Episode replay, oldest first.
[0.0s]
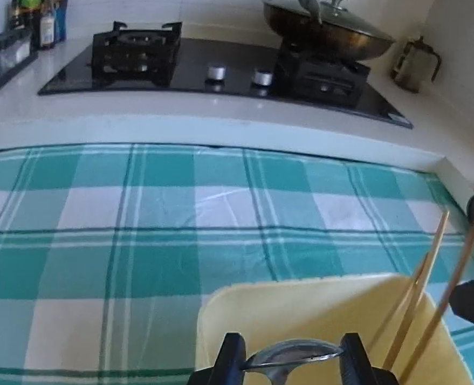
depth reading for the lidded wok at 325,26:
0.583 metres
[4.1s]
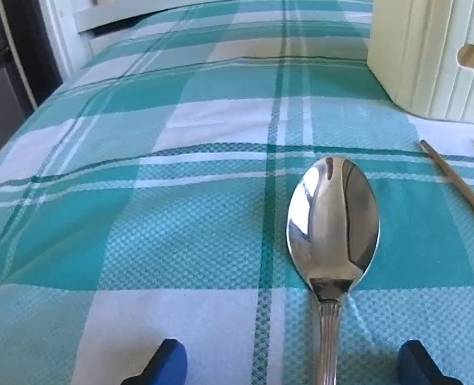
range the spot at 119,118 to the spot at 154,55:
0.163 metres
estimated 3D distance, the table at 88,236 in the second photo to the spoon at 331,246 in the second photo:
0.126 metres
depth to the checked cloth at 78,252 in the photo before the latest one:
0.339 metres
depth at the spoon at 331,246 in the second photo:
0.134 metres
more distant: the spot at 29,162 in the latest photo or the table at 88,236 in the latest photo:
The spot at 29,162 in the latest photo
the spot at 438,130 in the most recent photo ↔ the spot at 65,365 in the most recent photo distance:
0.265 metres
